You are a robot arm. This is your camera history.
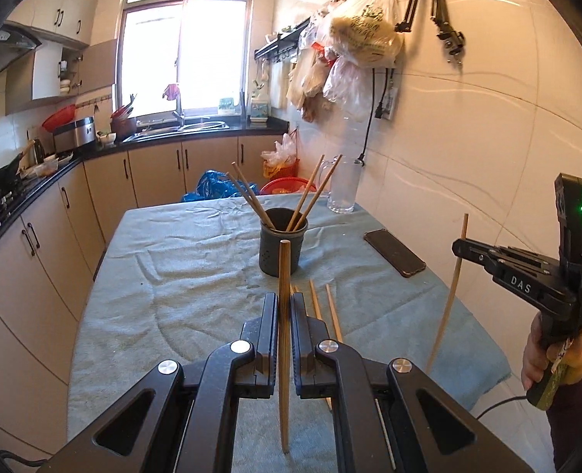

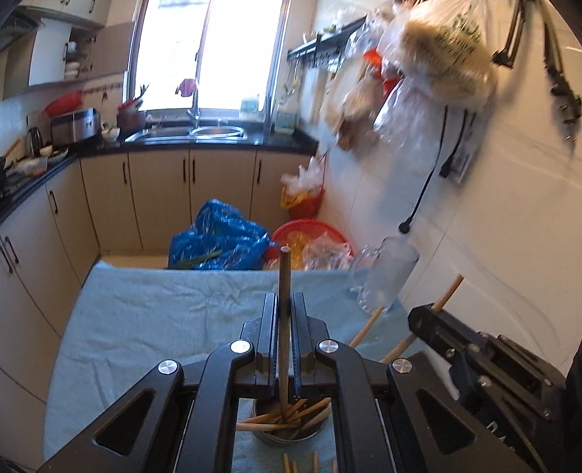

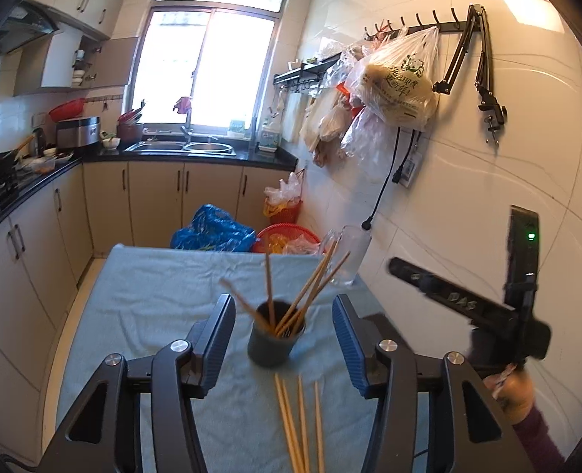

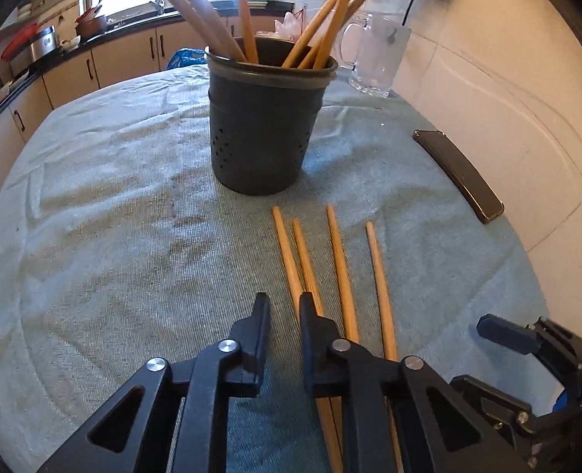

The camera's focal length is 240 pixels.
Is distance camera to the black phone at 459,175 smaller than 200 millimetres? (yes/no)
No.
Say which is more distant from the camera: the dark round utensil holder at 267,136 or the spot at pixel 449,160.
spot at pixel 449,160
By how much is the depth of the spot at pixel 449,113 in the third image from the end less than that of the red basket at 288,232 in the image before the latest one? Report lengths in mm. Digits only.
670
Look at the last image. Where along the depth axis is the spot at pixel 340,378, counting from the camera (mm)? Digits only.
65
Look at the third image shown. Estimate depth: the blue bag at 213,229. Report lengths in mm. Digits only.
926
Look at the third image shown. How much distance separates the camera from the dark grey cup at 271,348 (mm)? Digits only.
331
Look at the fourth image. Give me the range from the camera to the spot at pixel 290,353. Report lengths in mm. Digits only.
119
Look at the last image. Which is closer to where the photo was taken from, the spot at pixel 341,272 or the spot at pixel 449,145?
spot at pixel 341,272
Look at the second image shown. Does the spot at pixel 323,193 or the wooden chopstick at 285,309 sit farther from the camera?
spot at pixel 323,193
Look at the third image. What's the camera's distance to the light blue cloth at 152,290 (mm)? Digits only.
437
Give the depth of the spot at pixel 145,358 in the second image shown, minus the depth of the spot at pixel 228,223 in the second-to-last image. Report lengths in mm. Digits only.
-640
